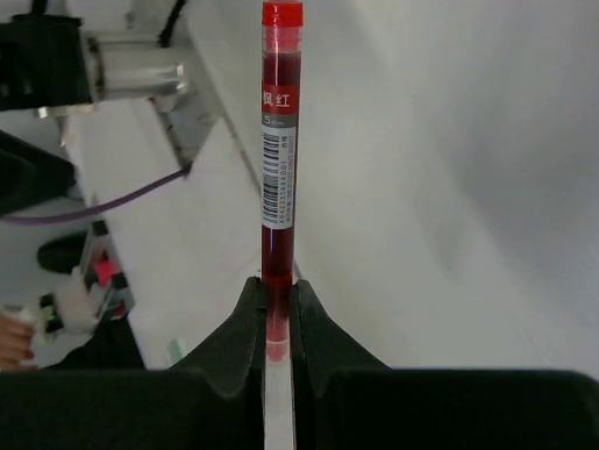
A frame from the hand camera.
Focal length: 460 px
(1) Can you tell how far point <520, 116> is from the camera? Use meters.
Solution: It's 0.210 meters away.
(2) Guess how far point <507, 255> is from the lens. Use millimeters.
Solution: 231 millimeters, roughly.
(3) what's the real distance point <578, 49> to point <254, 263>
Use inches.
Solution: My estimate is 12.2 inches.
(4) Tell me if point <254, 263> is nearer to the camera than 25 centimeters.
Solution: nope
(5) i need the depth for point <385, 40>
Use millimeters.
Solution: The camera is 258 millimeters from point <385, 40>.
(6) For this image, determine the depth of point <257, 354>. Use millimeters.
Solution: It's 86 millimeters away.
